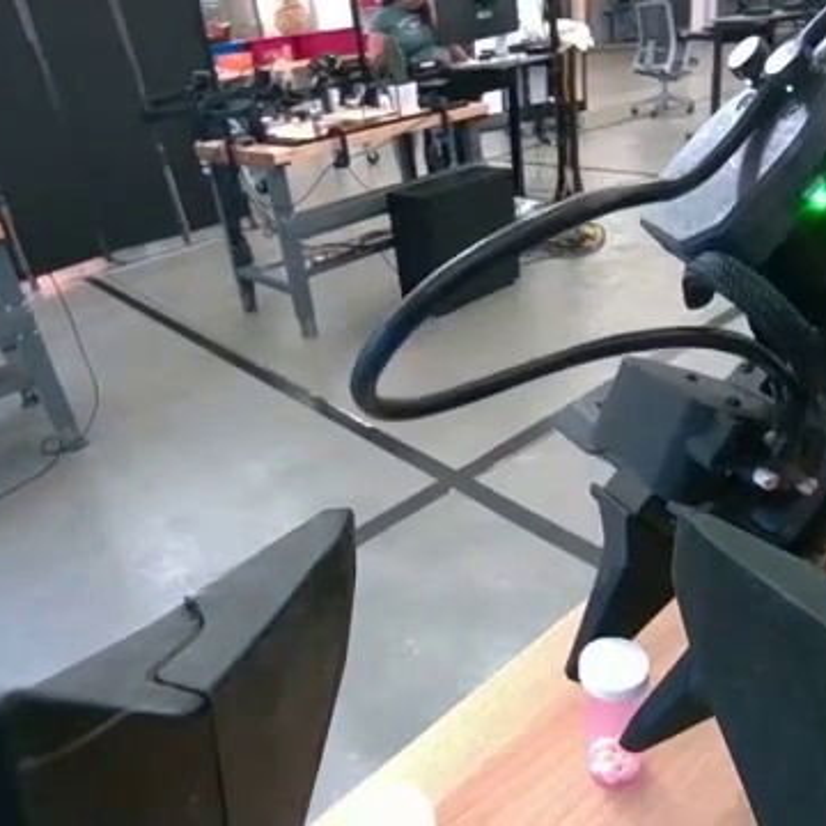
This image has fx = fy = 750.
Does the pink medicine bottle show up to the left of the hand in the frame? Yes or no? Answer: No
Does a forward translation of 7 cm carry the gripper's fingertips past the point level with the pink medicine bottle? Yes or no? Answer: No
